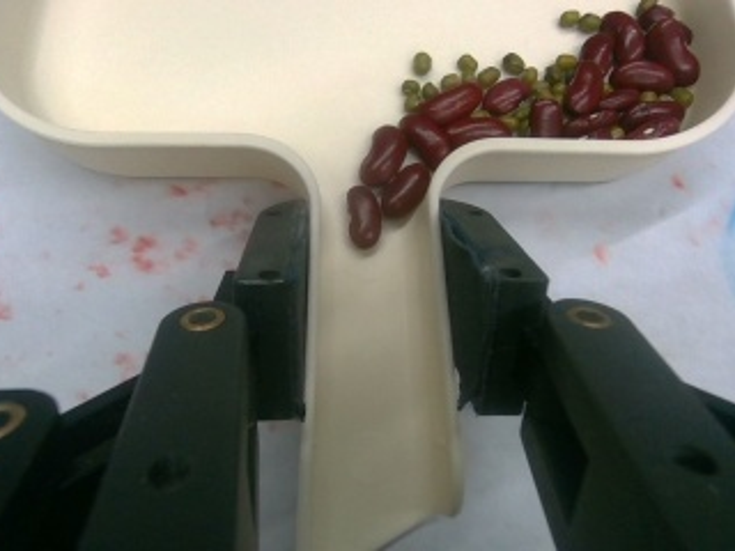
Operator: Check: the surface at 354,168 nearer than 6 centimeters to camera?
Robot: no
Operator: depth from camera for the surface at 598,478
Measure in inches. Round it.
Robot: 2 inches
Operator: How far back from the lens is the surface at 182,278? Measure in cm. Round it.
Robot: 11 centimeters
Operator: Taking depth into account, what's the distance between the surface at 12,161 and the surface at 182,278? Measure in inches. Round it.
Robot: 2 inches
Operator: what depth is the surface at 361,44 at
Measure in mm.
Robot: 124 millimeters
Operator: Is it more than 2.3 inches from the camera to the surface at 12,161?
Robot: yes
